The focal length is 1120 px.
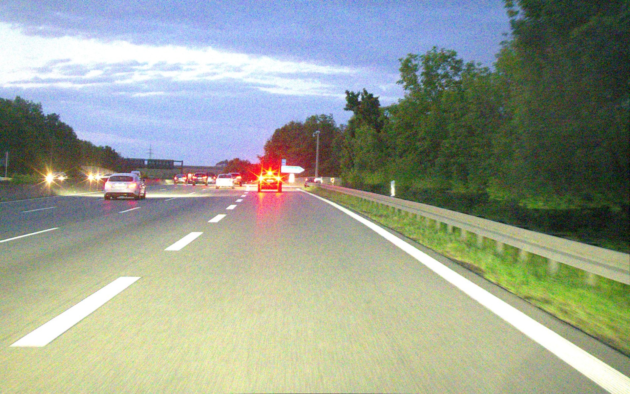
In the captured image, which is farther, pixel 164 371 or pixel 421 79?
pixel 421 79

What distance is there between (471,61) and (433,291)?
5217 centimetres

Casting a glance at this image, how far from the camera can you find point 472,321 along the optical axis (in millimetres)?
11549

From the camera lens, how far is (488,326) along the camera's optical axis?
11262 mm

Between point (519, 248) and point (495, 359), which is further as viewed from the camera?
point (519, 248)

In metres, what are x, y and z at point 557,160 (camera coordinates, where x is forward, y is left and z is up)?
(24.51, -5.34, 0.70)

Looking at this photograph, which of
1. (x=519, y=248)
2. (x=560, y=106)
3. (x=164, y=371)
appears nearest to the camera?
(x=164, y=371)

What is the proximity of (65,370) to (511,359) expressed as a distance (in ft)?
11.9

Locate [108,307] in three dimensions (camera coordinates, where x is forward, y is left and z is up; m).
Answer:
(12.65, 2.30, -1.28)

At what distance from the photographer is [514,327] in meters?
11.2

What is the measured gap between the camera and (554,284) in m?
14.4

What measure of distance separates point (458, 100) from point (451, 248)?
39.2m

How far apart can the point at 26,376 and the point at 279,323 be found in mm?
3407

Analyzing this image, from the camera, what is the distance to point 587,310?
1258 cm

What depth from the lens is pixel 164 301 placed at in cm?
1339

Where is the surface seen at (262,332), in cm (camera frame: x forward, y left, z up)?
(1083, 49, -133)

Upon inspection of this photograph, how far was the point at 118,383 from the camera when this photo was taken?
813 centimetres

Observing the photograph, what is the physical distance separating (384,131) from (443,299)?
65.0 meters

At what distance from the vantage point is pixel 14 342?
1000cm

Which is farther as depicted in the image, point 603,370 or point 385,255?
point 385,255

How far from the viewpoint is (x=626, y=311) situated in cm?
1167

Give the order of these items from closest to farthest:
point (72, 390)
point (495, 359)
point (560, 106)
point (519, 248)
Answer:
point (72, 390), point (495, 359), point (519, 248), point (560, 106)

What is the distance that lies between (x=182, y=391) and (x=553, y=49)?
18.6 m
